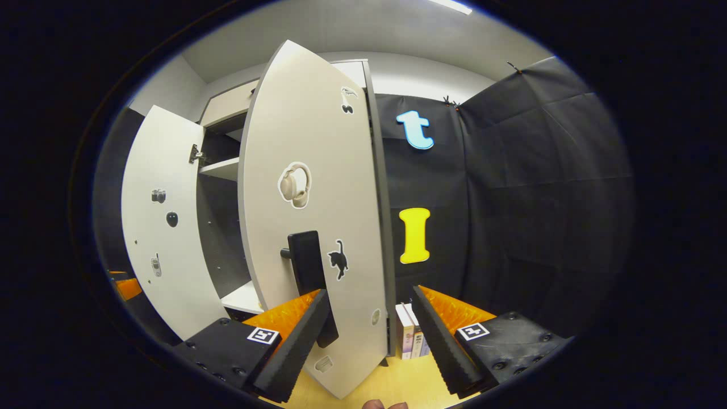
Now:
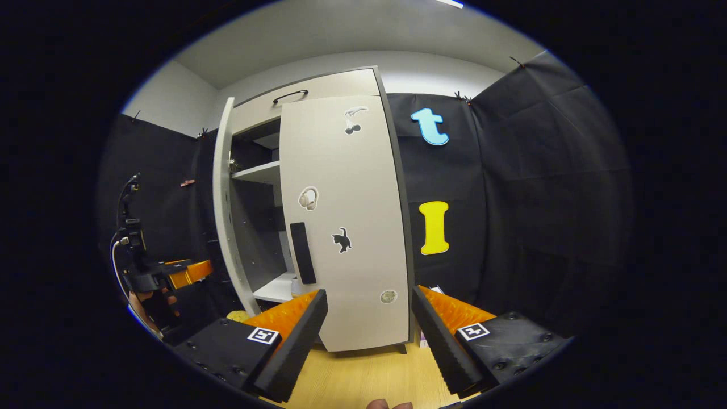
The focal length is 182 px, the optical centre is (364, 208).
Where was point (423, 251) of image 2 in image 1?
[403, 259]
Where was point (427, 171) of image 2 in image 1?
[409, 175]
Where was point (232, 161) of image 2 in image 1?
[200, 154]
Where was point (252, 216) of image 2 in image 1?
[219, 216]
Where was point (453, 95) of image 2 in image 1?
[441, 99]
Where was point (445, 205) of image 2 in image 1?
[427, 212]
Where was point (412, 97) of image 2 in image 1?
[399, 99]
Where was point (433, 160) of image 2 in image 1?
[415, 165]
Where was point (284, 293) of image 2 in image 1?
[252, 302]
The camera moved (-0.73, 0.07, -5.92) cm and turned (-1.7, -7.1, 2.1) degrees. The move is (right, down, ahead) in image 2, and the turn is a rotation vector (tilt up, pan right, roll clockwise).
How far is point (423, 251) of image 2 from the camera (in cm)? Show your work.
Same point in image 1: (403, 259)
Lens distortion: too large to triangulate
Depth by eye: about 95.5 cm
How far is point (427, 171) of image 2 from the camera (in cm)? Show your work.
Same point in image 1: (409, 175)
Lens distortion: too large to triangulate
Depth by eye: about 94.0 cm
